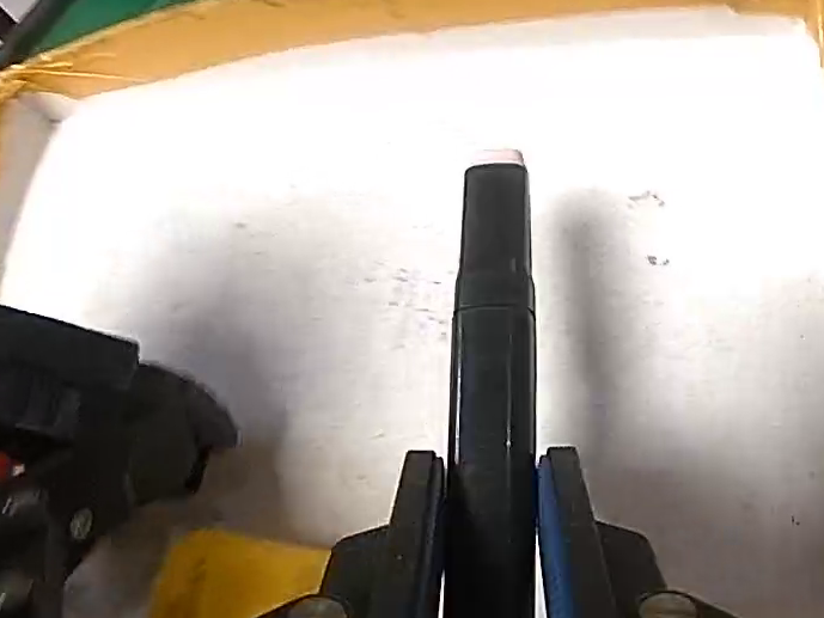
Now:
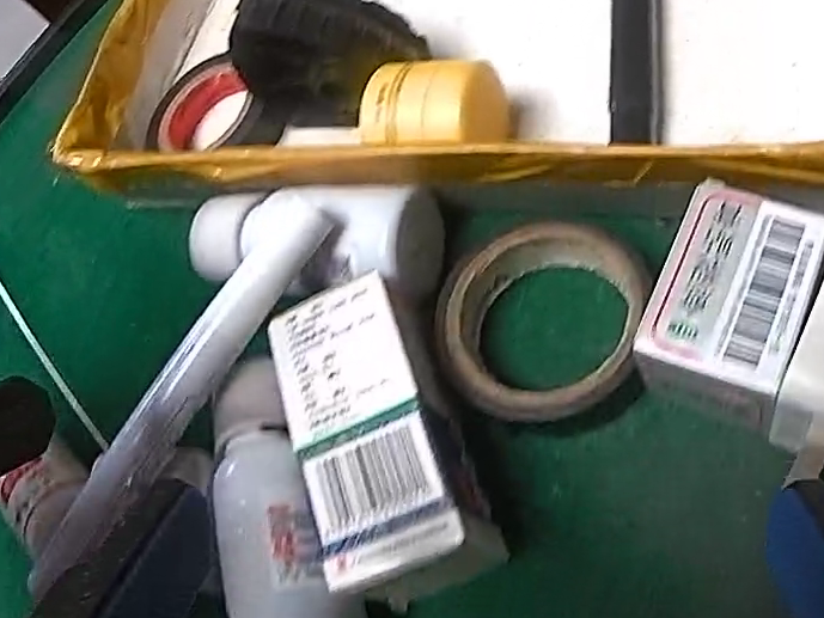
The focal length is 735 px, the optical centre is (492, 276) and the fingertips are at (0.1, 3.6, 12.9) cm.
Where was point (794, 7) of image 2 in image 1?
[755, 401]
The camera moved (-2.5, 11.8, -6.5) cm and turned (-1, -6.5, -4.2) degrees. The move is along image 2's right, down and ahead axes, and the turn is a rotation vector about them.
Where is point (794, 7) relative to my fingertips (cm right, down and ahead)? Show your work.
Same point in image 1: (755, 401)
Lens distortion: too large to triangulate
Depth by eye: about 21.6 cm
Right of the camera: about 10.0 cm
Down from the camera: about -8.9 cm
Offset = (right, down, depth) - fingertips = (10.0, -8.9, 21.6) - (0.1, 3.6, 12.9) = (9.9, -12.5, 8.7) cm
Would closing now pinch that exact spot? no
